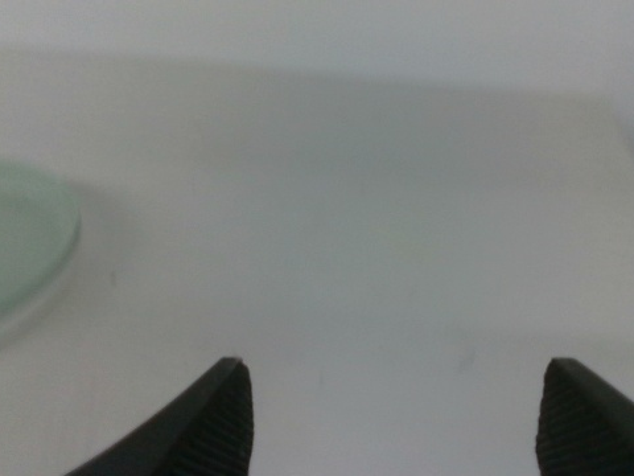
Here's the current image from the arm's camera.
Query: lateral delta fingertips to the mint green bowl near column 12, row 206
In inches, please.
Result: The off-center distance of the mint green bowl near column 12, row 206 from the gripper centerline is 9in left.
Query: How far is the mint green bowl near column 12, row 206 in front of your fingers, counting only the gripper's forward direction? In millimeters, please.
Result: The mint green bowl near column 12, row 206 lies ahead of the gripper tips, along the gripper axis, by 260mm.
